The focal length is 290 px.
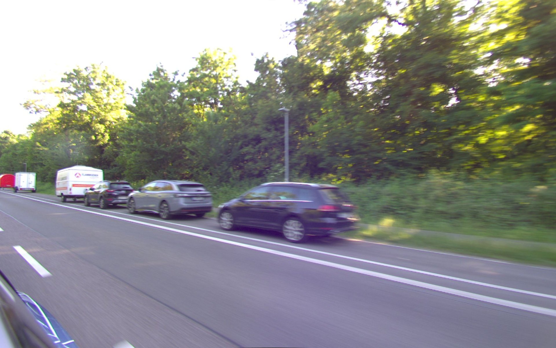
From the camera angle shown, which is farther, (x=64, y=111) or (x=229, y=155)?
(x=64, y=111)

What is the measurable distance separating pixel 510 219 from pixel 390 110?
10068 millimetres

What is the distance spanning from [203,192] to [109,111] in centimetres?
3775

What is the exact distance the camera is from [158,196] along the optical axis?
11651 millimetres

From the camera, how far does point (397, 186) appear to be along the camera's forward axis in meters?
14.5

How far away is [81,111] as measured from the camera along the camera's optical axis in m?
39.4

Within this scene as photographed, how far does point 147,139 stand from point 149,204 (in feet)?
47.6

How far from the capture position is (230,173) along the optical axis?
70.6 feet

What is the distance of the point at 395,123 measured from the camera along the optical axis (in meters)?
17.8

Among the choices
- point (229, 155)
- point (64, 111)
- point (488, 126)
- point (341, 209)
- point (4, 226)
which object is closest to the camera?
point (341, 209)

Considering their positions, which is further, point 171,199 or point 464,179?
point 464,179

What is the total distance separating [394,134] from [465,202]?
26.8ft

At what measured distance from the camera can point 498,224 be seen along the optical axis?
954 centimetres

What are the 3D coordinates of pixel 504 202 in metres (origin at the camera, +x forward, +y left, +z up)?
(9.79, -7.82, -0.97)

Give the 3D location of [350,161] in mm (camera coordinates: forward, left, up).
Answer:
(16293, -4311, 645)

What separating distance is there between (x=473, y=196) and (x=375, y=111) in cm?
1082

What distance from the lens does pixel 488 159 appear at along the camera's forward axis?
17.7 metres

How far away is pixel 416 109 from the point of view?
15958 mm

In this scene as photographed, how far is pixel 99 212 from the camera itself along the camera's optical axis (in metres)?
14.2

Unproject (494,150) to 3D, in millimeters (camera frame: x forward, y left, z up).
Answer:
(14769, -11269, 1134)

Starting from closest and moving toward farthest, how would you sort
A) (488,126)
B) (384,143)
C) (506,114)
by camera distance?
(506,114) → (488,126) → (384,143)

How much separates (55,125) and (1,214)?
37654 millimetres

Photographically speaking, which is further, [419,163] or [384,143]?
[384,143]
